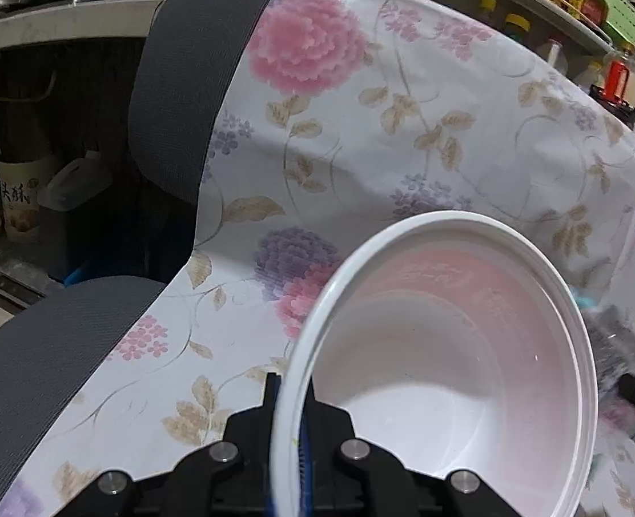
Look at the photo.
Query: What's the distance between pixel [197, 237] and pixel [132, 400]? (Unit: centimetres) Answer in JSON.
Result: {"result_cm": 19.0}
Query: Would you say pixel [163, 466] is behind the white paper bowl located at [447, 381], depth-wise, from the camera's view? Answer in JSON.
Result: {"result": true}
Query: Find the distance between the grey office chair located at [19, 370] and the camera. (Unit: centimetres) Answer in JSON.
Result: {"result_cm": 18.0}
